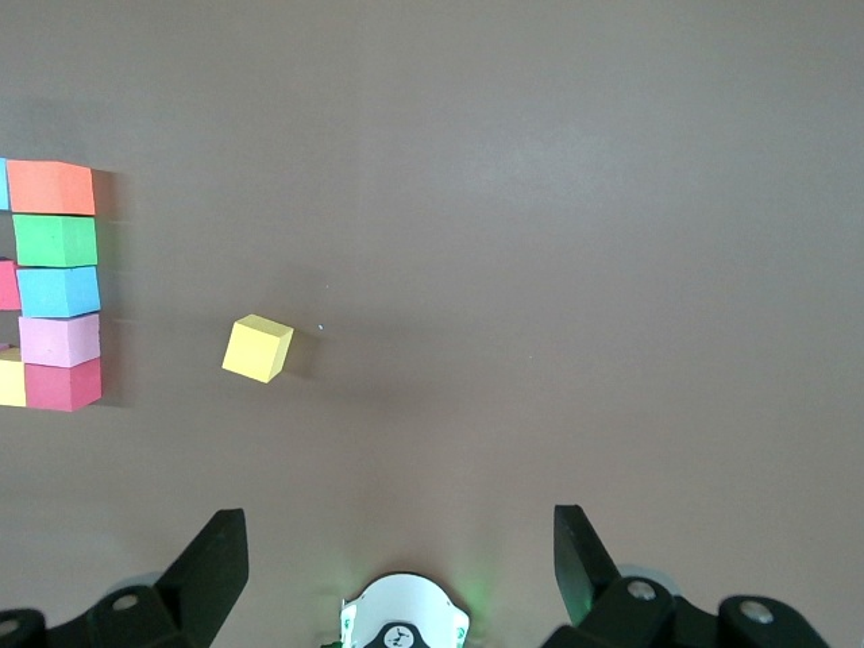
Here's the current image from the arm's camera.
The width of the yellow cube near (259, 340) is seven centimetres.
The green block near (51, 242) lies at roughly sixty-three centimetres from the camera.
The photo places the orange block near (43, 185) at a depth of sixty-one centimetres.
